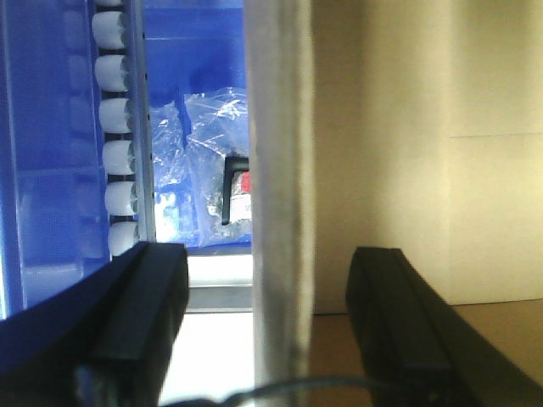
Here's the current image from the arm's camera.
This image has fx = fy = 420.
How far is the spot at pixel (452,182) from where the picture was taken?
Depth: 30.6 cm.

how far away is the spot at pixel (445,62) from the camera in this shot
That's 29.7 cm.

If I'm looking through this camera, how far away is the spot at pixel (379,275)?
10.2 cm.

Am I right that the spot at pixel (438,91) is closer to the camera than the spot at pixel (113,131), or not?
Yes.

